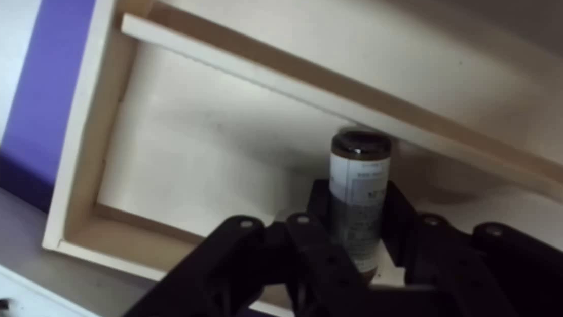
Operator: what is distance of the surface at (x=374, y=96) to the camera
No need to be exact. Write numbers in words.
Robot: six inches
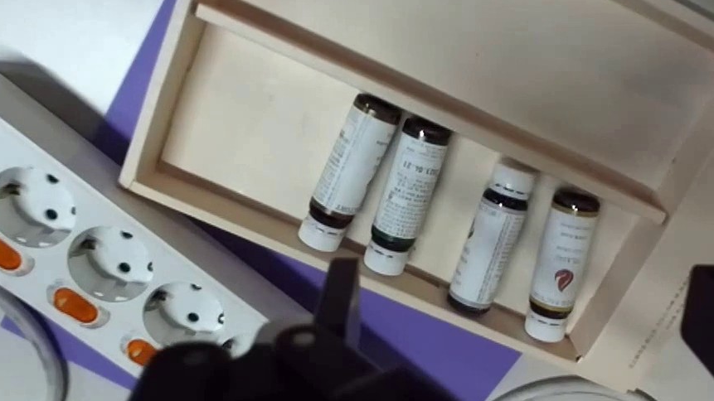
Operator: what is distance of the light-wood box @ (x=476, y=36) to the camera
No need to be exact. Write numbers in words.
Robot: eleven inches
